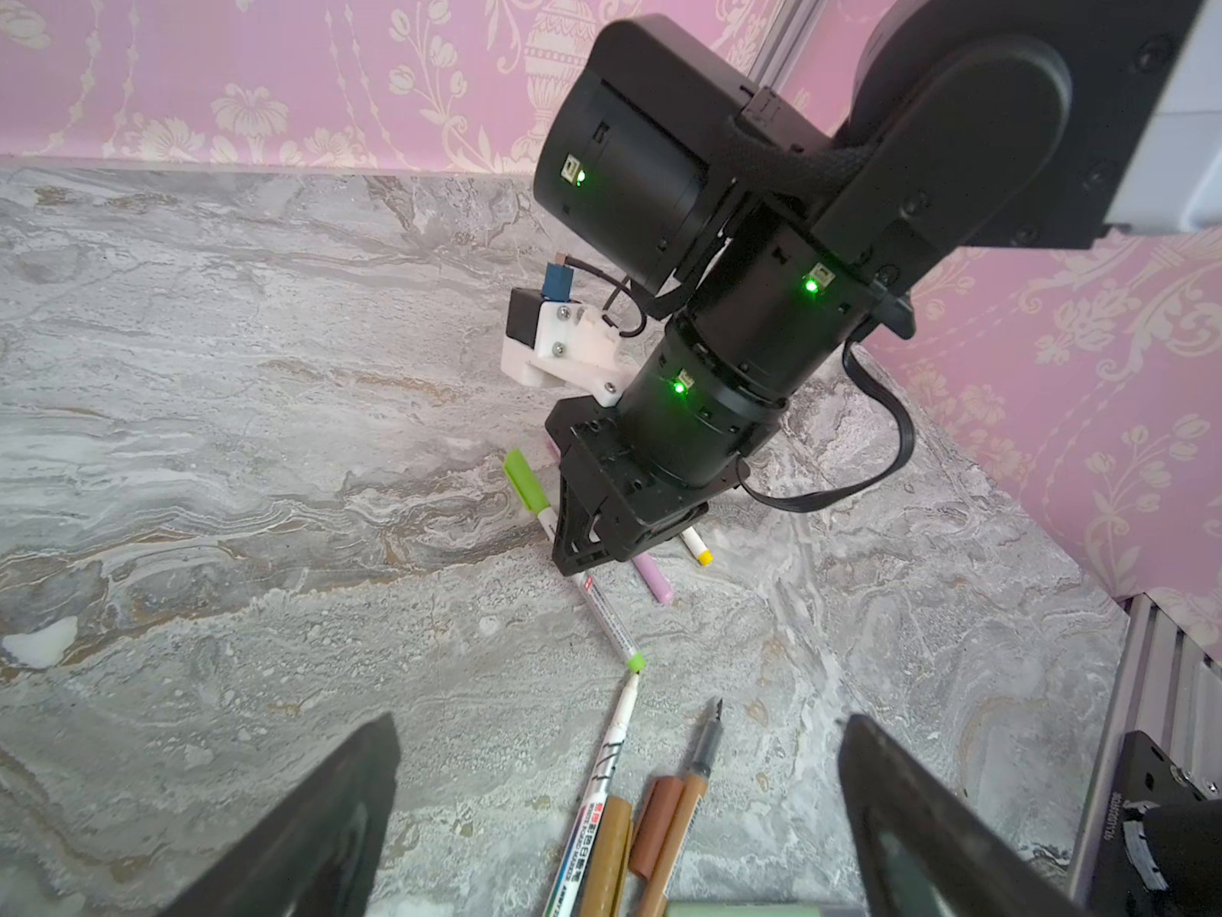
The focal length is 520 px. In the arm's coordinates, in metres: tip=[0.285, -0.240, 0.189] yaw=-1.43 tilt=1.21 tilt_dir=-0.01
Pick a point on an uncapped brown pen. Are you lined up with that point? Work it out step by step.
Uncapped brown pen: pixel (693, 793)
Going straight down, the gripper lands at: (456, 853)
Error right in the picture: about 0.109 m
Error up in the picture: about 0.024 m
Picture right, in the arm's axes = (cos(yaw), sin(yaw)) = (cos(-1.43), sin(-1.43)) = (0.140, -0.990)
Picture up, in the arm's axes = (-sin(yaw), cos(yaw)) = (0.990, 0.140)
Move = error right * picture right + error up * picture up = 0.109 * (0.140, -0.990) + 0.024 * (0.990, 0.140) = (0.039, -0.105) m
Goal = tip + move = (0.285, -0.240) + (0.039, -0.105) = (0.324, -0.345) m
Length of the move = sqrt(0.039^2 + (-0.105)^2) = 0.112 m
Lined up (within 0.02 m)? 0.112 >= 0.02, so no
